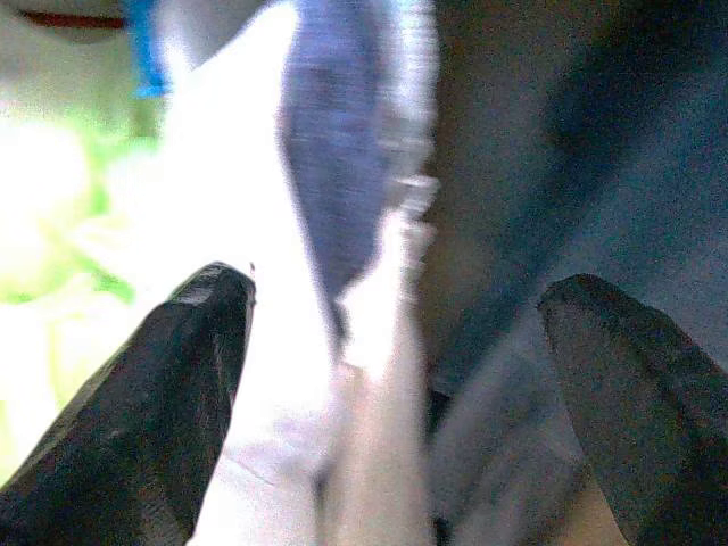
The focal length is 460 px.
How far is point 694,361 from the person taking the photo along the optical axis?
66mm

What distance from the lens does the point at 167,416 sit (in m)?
0.061

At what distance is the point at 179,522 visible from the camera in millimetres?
68

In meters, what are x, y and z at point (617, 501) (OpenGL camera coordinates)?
(0.041, -0.038, -0.075)

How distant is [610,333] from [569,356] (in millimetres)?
14

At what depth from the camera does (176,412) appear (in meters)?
0.063

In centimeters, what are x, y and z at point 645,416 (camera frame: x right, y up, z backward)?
(4.1, -2.2, -6.7)

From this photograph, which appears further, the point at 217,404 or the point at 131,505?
the point at 217,404

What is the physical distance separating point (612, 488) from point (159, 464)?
7.0 cm

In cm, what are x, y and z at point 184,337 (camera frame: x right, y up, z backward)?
(-2.6, -1.0, -6.7)

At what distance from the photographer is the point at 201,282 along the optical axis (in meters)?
0.085

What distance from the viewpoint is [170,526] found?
0.065 meters

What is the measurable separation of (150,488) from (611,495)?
71 mm

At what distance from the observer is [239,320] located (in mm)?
89

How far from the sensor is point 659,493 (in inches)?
2.55

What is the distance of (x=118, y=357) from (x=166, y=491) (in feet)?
0.067

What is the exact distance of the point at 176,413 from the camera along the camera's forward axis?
6.3cm

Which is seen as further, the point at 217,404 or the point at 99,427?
the point at 217,404

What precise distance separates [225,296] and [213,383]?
0.050 ft
